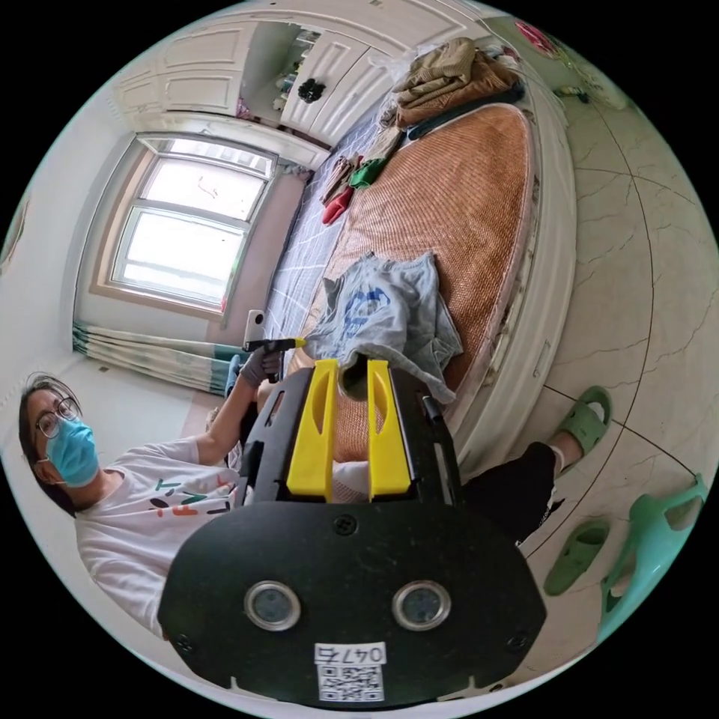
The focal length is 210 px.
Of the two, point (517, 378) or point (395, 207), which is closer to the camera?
point (517, 378)

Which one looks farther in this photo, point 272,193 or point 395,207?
point 272,193

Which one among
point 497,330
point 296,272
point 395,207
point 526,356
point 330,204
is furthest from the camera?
point 296,272

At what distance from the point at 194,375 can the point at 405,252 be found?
2.541 metres

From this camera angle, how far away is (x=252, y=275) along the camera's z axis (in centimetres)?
211.1

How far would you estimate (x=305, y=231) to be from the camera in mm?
1485

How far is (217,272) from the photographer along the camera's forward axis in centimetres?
213.3

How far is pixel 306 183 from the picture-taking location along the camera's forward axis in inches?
75.35

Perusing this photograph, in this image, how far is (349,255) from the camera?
0.668 meters

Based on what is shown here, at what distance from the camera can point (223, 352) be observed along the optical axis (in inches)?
81.79

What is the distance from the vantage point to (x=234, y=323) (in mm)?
2208

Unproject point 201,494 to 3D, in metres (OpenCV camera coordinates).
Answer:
(-0.445, 0.356, 0.410)

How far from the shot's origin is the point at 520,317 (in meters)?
0.257

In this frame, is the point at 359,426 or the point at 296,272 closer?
the point at 359,426

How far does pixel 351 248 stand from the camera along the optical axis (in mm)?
677

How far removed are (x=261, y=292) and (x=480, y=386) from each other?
2544 millimetres

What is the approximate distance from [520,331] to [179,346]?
8.941 feet

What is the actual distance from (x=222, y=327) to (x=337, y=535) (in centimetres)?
273.9

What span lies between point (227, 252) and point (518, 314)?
2995 millimetres

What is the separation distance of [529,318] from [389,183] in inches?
23.94

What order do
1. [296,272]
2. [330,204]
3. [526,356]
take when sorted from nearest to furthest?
[526,356] → [330,204] → [296,272]

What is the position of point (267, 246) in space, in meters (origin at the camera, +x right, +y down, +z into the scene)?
(-1.112, -1.376, 2.055)

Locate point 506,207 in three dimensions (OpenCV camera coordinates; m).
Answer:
(0.226, -0.248, 0.227)
